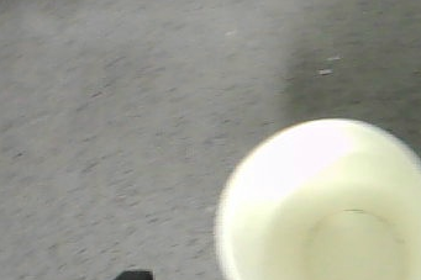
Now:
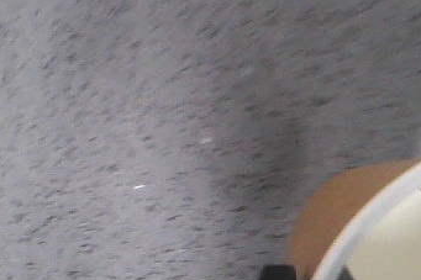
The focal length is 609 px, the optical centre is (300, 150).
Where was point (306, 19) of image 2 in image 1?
[377, 96]
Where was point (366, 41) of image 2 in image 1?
out of view
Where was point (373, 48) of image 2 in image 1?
out of view
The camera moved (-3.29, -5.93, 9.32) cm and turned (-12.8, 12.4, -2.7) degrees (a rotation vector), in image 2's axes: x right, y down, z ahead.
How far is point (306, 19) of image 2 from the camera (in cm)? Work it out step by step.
In image 1: (377, 96)
Lens distortion: small
With the camera's turn undone = (377, 96) rotated by (12.8, -12.4, 2.7) degrees = (251, -45)
Parallax in y = -45 - 19 = -64 px
Pixels from centre = -45 - 150 = -195 px
Depth = (focal length · move down - pixels from centre · move ahead) / parallax = (609 · (-5.93) - (-195) · 9.32) / (-64) = (-3611.37 - (-1817.4)) / (-64) = -1793.97 / (-64) = 28.0 cm
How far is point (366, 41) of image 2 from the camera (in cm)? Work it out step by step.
In image 1: out of view, so can't triangulate
Estimated depth ≈ 27.6 cm
